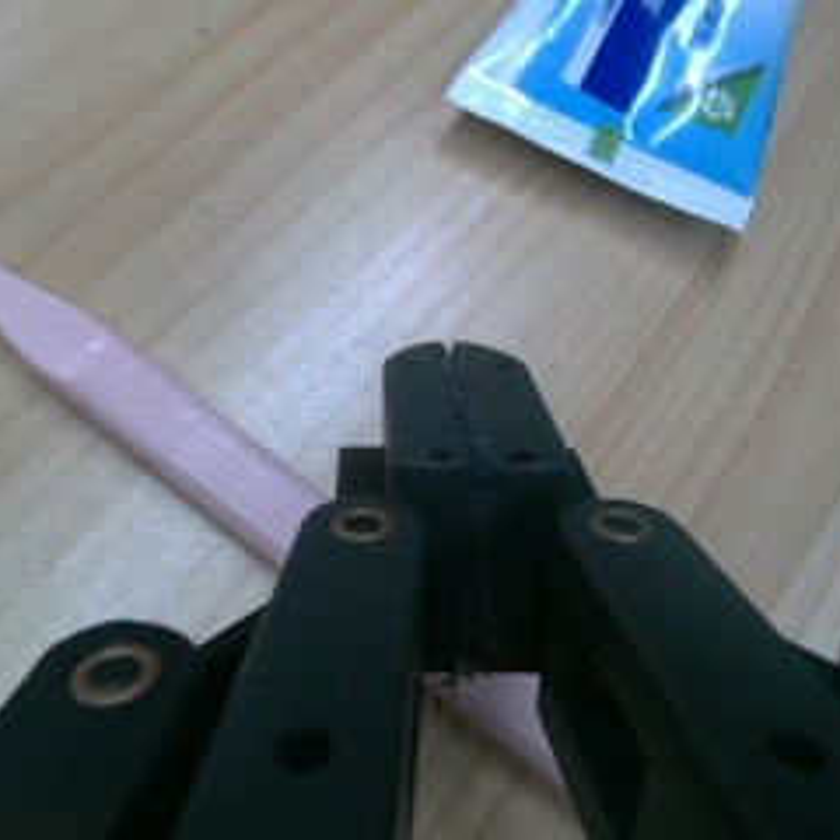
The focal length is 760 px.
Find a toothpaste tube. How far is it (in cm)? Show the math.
Location: (631, 82)
Endpoints: (485, 45), (771, 116)
Apparent size = sqrt((771 - 485)^2 + (116 - 45)^2) = 295 px
Real size ≈ 5.5 cm
Depth = focal length * real size / apparent size = 760 * 5.5 / 295 = 14.2 cm
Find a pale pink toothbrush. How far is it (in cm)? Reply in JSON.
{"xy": [106, 379], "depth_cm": 12.2}
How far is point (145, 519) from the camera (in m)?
0.12
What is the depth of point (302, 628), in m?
0.06
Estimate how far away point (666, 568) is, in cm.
7.0
